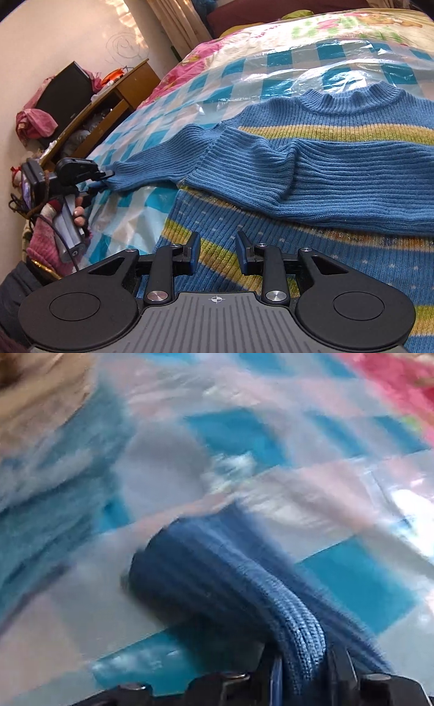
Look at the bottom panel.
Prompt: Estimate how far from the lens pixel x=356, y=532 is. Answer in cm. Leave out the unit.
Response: 25.0

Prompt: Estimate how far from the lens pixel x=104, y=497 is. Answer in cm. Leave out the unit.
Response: 17.0

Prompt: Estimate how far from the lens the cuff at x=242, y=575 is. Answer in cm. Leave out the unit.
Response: 14.2

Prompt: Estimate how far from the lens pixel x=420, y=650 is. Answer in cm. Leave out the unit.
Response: 20.2

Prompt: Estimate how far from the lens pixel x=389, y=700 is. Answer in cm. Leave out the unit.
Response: 8.6

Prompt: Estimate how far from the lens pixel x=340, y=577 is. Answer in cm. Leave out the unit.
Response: 22.1

